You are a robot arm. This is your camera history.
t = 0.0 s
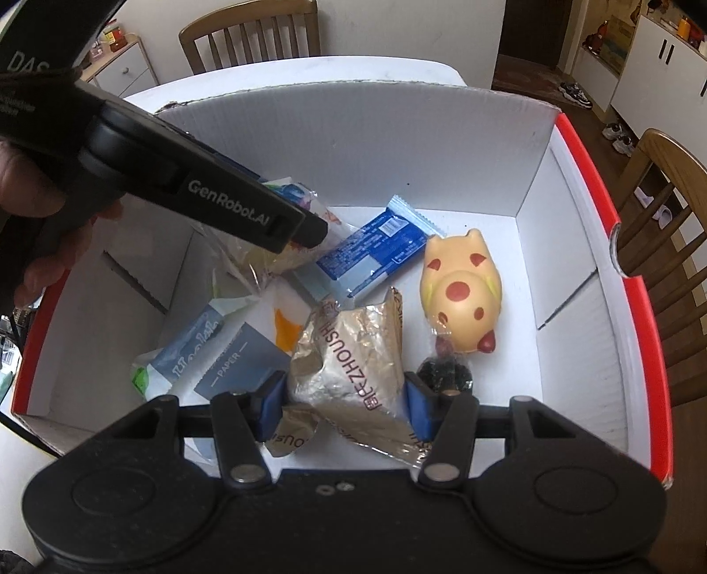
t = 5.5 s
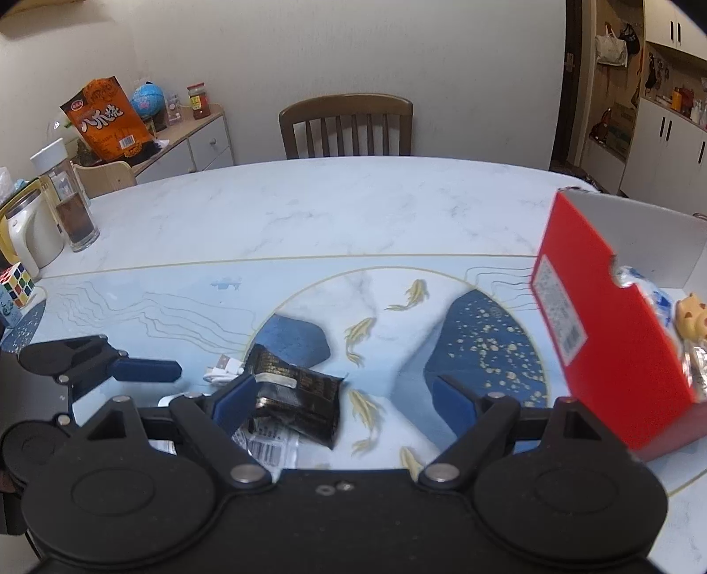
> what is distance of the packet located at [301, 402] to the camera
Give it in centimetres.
~19.6 centimeters
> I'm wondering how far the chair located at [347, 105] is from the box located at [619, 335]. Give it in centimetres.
~107.6 centimeters
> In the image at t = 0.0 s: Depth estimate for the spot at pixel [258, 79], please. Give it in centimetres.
~38.9 centimeters
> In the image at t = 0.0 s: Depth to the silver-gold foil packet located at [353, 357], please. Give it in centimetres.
~12.4 centimeters
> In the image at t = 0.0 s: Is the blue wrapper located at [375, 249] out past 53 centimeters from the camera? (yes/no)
No
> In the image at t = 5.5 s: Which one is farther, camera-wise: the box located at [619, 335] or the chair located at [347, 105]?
The chair
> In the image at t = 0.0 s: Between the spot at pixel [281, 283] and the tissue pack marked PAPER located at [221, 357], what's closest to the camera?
The tissue pack marked PAPER located at [221, 357]
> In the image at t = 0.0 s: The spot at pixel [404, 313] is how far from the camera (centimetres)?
~21.2 centimeters
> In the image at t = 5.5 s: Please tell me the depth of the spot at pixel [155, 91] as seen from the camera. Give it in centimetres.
~87.9 centimeters
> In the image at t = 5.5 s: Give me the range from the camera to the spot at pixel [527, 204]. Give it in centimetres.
~42.4 centimeters
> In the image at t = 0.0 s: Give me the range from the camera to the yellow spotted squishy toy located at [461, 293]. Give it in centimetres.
~15.6 centimeters
